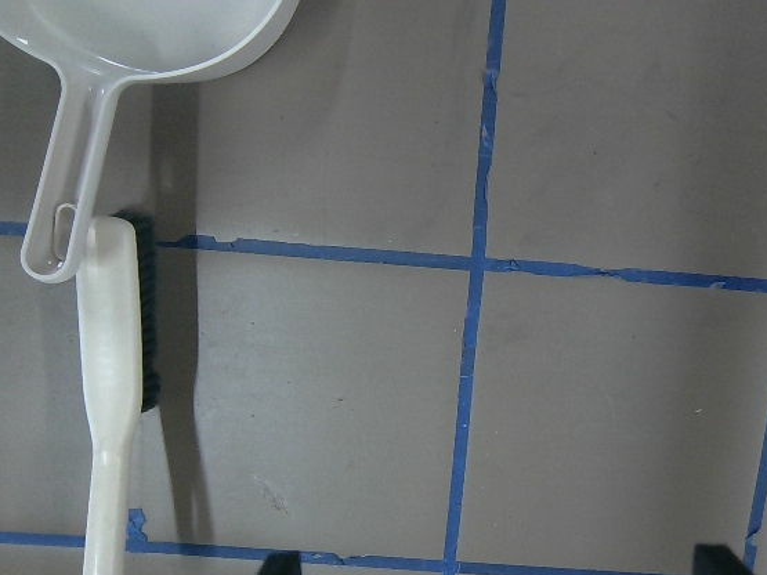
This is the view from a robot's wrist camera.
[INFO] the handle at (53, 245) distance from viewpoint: 38.0 cm
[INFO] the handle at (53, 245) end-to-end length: 13.0 cm
